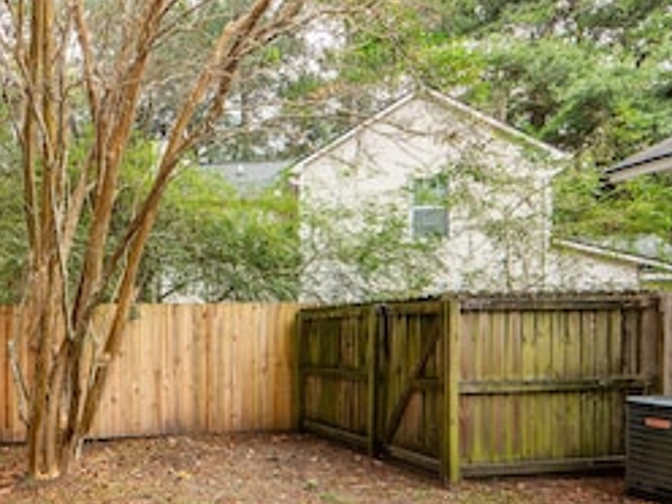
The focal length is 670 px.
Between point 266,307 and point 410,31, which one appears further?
point 266,307

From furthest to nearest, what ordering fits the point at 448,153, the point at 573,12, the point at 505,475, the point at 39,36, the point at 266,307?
the point at 573,12
the point at 448,153
the point at 266,307
the point at 505,475
the point at 39,36

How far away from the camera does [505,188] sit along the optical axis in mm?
10517

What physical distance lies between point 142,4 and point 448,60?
548 centimetres

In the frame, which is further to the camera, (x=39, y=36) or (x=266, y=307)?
(x=266, y=307)

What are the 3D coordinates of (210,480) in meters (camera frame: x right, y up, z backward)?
(-1.02, -1.85, -5.14)

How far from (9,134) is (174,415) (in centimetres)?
607

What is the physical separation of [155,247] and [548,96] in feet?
26.9

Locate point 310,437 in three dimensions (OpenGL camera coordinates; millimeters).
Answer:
(-336, -2086, -7465)

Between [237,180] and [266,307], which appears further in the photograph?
[237,180]

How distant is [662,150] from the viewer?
23.5ft

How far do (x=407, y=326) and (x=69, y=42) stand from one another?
145 inches

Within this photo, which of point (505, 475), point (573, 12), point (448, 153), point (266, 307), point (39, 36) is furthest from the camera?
point (573, 12)

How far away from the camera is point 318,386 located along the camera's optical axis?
753 centimetres

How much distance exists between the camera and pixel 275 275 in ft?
34.9

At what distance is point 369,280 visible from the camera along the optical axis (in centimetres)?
1057

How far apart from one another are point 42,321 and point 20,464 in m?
1.55

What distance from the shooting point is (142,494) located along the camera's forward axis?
452 centimetres

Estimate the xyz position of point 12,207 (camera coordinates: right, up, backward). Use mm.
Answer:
(-5495, 813, -10595)

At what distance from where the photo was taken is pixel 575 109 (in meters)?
13.9

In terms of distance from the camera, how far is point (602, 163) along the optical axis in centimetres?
1245

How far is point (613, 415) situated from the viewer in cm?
656

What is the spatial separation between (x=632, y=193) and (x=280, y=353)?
22.9 feet
